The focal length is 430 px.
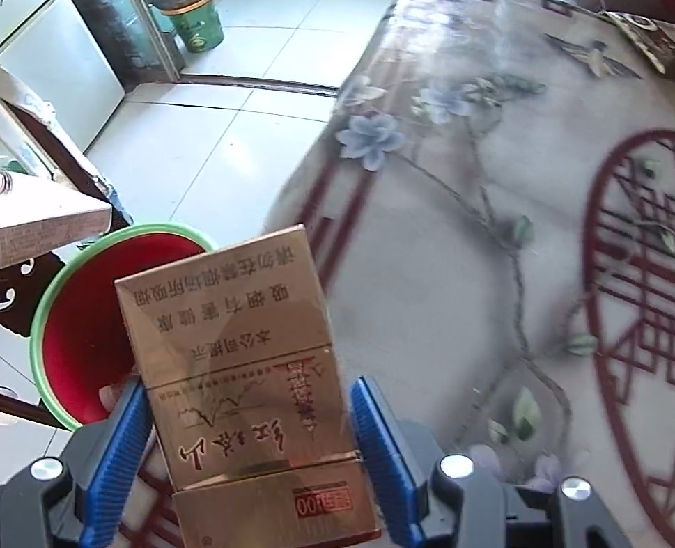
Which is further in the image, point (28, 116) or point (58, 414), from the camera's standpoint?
point (28, 116)

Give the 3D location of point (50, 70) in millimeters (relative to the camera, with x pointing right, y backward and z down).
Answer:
(-999, -1166, -757)

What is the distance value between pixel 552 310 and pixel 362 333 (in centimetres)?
13.9

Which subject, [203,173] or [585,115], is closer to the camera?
[585,115]

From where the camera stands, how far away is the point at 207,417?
4.11 inches

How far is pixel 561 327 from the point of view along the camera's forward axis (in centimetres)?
27.2

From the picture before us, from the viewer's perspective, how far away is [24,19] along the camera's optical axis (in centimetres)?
96.6

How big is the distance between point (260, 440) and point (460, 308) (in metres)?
0.209

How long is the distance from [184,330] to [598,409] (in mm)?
271

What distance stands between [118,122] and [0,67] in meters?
1.346

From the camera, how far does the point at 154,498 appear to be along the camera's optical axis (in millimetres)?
236

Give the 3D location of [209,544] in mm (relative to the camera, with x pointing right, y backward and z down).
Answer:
(-31, -95, 74)

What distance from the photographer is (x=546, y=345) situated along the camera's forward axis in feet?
0.878

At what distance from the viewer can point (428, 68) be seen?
39.9cm

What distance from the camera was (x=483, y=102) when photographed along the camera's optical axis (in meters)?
0.373

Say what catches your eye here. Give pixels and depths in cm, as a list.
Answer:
- box (249, 397): 10.6 cm
- worktop (500, 271): 29.5 cm

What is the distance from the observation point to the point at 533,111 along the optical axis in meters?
0.365

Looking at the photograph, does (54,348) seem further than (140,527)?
Yes
